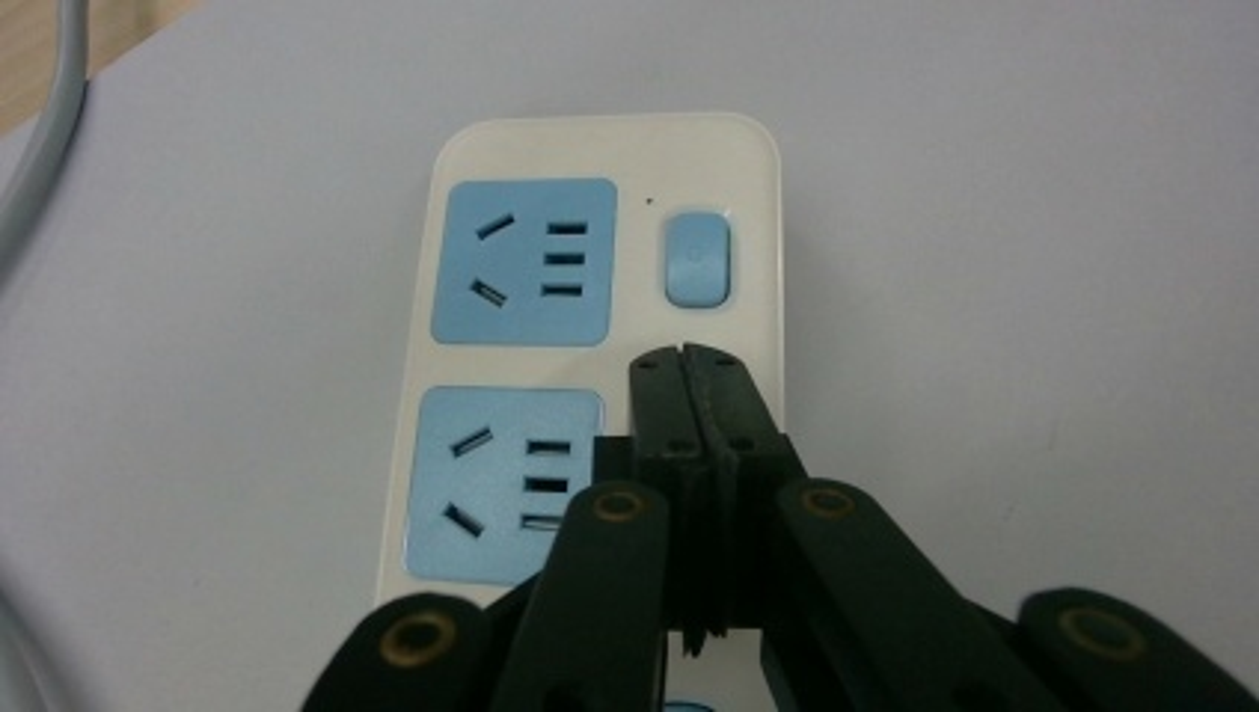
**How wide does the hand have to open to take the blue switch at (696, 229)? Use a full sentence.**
From the image, the width of the blue switch at (696, 229) is estimated at 1.1 centimeters.

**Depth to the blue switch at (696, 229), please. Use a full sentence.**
The camera sees the blue switch at (696, 229) at a depth of 11.8 centimeters.

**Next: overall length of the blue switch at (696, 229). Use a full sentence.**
In real life, the blue switch at (696, 229) is about 1.8 centimeters long.

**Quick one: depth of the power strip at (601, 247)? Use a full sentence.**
In this image, the depth of the power strip at (601, 247) is roughly 12.1 centimeters.

